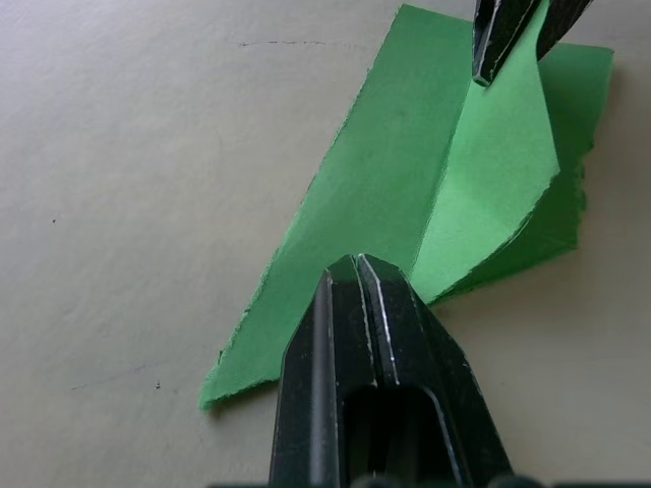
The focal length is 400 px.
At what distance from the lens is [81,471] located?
84mm

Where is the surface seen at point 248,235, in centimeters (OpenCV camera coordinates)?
(-2.1, -0.2, 10.8)

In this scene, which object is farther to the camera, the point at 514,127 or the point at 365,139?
the point at 365,139

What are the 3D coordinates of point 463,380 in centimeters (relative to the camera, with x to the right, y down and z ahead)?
(2.2, 2.2, 6.2)

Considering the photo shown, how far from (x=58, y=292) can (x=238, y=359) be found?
5.4 cm

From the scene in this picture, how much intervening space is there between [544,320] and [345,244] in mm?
51

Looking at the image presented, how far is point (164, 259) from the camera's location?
10.6cm

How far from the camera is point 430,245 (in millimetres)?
107

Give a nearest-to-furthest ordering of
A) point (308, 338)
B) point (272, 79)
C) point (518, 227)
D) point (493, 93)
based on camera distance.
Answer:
point (308, 338), point (518, 227), point (493, 93), point (272, 79)

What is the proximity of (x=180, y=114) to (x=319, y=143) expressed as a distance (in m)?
0.048

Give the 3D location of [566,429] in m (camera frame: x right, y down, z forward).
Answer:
(0.050, 0.039, 0.082)

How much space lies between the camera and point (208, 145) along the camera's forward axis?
12.4 centimetres

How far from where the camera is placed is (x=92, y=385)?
9.2 cm

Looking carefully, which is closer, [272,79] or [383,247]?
[383,247]

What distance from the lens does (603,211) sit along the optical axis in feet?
0.335

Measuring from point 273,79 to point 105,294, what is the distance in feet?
0.287

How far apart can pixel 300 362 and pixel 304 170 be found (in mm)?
69

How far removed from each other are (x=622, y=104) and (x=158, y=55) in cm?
15.7

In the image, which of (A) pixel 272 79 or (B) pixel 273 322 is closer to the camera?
(B) pixel 273 322

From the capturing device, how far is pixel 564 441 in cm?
8.1

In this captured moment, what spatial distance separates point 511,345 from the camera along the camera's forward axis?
90 mm

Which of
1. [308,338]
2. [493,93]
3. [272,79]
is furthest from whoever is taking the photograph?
[272,79]

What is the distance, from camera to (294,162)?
0.121 m
